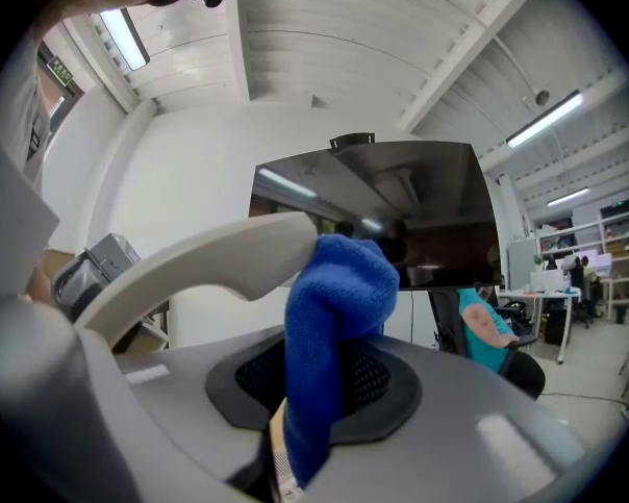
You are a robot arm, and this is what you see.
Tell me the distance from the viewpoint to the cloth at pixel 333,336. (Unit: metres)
0.083 m

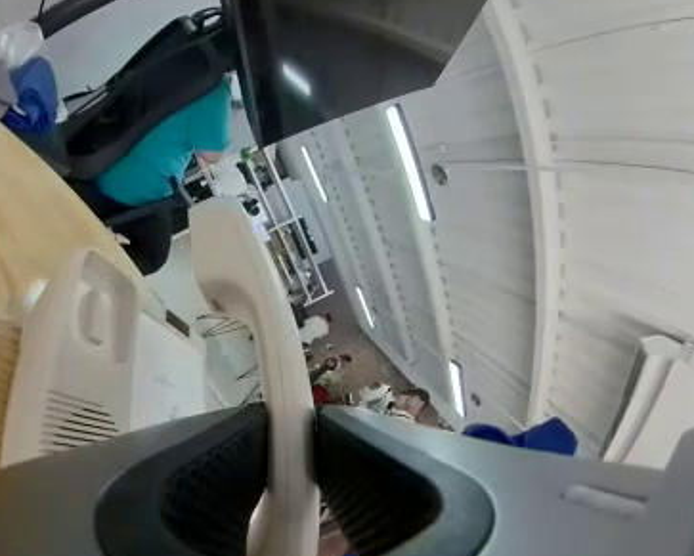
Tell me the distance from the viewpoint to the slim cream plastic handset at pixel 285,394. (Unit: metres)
0.098 m

